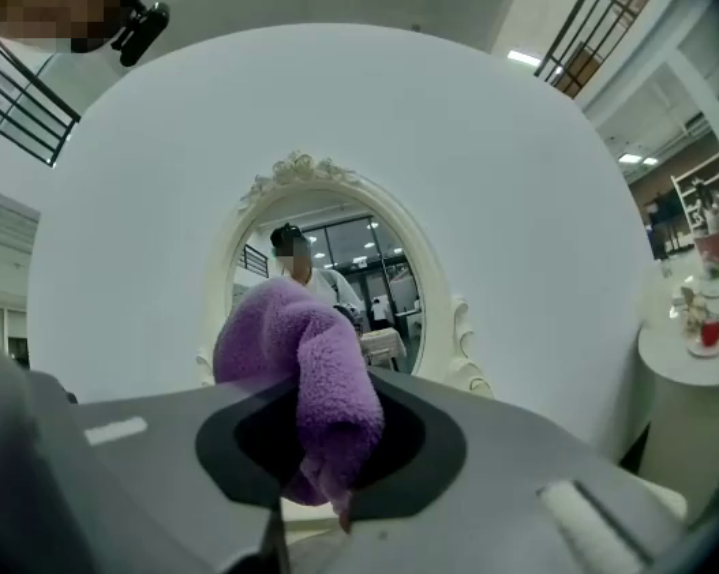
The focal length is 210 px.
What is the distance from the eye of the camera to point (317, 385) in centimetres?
7.7

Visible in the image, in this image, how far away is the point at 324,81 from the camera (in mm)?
498

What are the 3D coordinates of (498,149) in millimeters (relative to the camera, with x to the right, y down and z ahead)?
(448, -415, 505)

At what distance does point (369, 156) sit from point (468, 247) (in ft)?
1.082

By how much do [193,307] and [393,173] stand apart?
58.1 cm

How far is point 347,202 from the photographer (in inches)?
19.09

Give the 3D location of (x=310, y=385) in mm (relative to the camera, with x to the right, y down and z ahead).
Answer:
(-19, 40, 78)

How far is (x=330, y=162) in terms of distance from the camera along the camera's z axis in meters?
0.429

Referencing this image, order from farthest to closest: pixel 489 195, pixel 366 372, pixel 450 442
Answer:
pixel 489 195 > pixel 366 372 > pixel 450 442

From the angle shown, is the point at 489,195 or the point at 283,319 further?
the point at 489,195

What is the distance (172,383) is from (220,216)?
0.440 metres

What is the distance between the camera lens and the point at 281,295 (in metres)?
0.104

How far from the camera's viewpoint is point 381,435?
7.2 centimetres

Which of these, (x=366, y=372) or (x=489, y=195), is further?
(x=489, y=195)

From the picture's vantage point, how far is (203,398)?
0.197 ft

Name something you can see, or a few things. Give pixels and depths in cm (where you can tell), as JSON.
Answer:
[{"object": "cloth", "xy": [303, 381], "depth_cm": 8.1}, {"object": "mirror", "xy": [339, 265]}]

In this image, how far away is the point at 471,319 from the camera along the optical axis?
0.428 metres

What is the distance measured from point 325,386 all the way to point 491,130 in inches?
33.10
